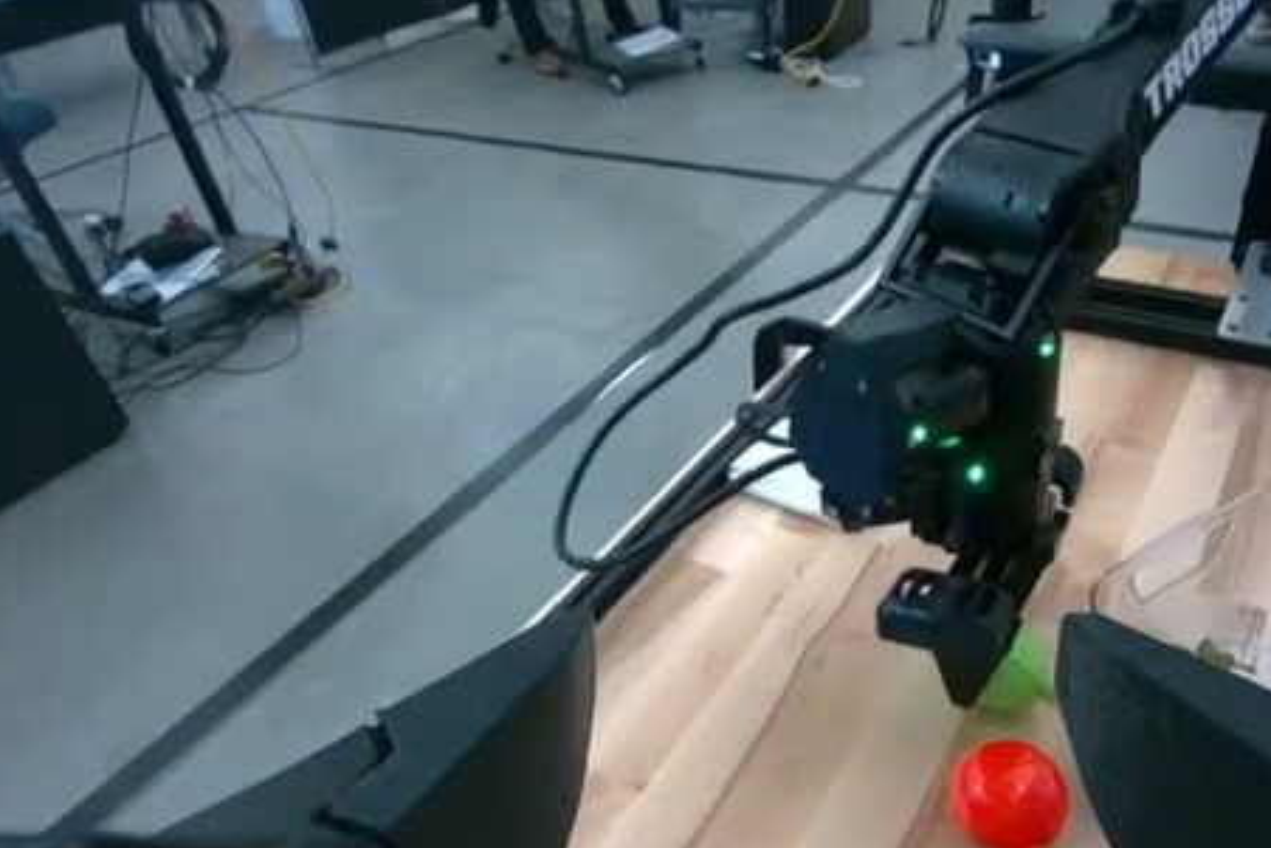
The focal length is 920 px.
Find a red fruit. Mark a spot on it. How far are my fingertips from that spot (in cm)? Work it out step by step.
Where the fingertips would meet: at (830, 650), depth ≈ 11.0 cm
Red fruit: at (1010, 793), depth ≈ 40.2 cm
Forward = object depth - fingertip depth = 40.2 - 11.0 = 29.2 cm
Right of the fingertips ≈ 10.7 cm
Down from the fingertips ≈ 11.4 cm
Total distance = √(forward² + right² + down²) = √(29.2² + 10.7² + 11.4²) = 33.1 cm
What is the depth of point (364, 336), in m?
2.622
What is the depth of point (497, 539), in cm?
191.1
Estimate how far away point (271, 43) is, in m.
4.565
